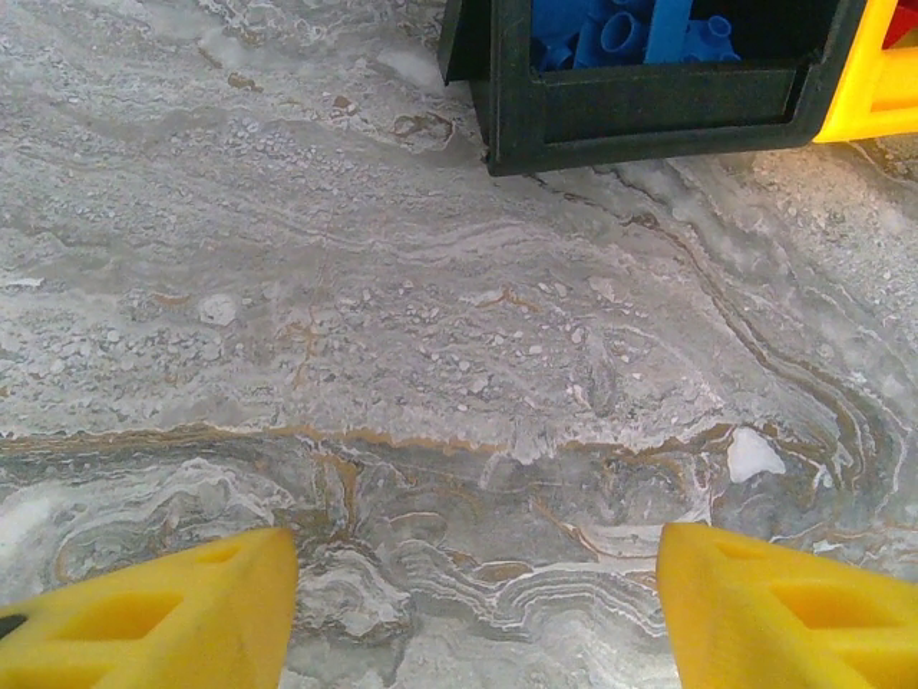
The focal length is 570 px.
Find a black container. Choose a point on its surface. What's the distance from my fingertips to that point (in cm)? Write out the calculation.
Where the fingertips would meet: at (473, 557), depth: about 9.3 cm
Black container: at (575, 118), depth: about 16.8 cm
Ahead = object depth - fingertip depth = 16.8 - 9.3 = 7.5 cm
Right of the fingertips: about 3.2 cm
Down from the fingertips: about -10.3 cm
Distance = sqrt(ahead^2 + right^2 + down^2) = sqrt(7.5^2 + 3.2^2 + (-10.3)^2) = 13.1 cm
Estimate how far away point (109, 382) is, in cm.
15.8
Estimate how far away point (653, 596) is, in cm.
17.1
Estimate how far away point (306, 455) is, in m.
0.163
